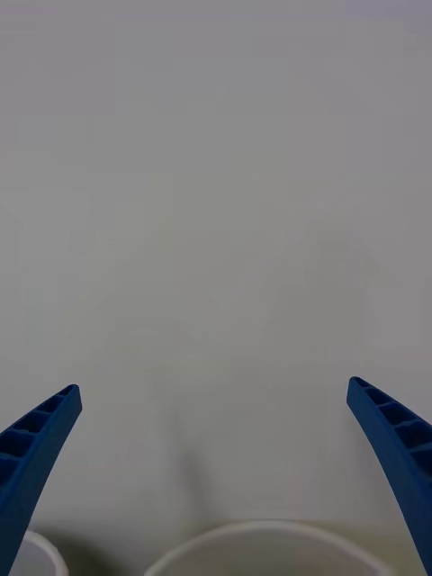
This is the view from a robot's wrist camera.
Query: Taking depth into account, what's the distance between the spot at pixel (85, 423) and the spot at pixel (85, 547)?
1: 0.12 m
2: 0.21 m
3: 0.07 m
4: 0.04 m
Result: 1
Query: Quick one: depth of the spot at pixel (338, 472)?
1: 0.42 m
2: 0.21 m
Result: 2
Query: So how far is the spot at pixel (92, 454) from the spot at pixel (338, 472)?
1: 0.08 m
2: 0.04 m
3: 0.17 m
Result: 3
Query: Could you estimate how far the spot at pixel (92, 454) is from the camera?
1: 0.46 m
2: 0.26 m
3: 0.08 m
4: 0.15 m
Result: 2
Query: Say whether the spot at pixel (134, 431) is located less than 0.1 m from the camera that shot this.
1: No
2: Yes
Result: 1
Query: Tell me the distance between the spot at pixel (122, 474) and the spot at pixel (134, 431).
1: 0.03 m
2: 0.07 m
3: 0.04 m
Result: 3
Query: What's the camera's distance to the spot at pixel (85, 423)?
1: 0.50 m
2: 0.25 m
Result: 2
